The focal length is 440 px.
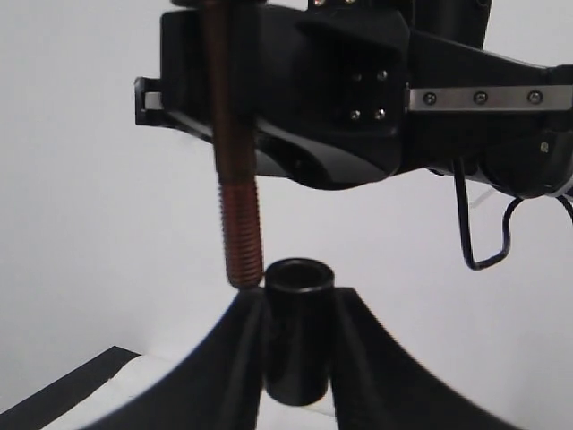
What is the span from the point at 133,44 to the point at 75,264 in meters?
0.411

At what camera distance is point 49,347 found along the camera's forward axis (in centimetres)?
87.8

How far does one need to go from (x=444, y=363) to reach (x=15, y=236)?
30.62 inches

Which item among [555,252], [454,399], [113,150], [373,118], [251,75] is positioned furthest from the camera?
[113,150]

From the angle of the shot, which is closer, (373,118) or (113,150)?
(373,118)

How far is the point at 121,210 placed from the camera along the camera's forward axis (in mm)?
753

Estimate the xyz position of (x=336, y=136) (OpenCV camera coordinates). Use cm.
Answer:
(1.3, -1.6, 12.1)

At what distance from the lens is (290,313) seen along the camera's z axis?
0.334 ft

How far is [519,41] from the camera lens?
515 millimetres

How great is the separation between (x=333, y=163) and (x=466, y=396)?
63.1 cm

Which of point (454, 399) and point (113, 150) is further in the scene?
point (113, 150)

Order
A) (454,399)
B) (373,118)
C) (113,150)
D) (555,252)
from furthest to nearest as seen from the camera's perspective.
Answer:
(113,150), (555,252), (373,118), (454,399)

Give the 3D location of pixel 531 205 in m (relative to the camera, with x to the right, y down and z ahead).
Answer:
(0.305, 0.012, 0.558)

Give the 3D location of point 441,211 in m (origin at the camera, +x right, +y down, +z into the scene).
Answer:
(0.207, 0.021, 0.593)

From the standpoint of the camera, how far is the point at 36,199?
0.801 m

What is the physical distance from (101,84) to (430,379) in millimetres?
738

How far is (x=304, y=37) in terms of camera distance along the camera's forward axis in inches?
4.10

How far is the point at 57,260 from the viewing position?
82.2 centimetres

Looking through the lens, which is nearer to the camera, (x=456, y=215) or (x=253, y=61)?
(x=253, y=61)

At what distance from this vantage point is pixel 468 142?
0.146 meters

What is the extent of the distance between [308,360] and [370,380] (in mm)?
34

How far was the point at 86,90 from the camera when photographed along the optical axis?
0.718 meters

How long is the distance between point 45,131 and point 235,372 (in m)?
0.807
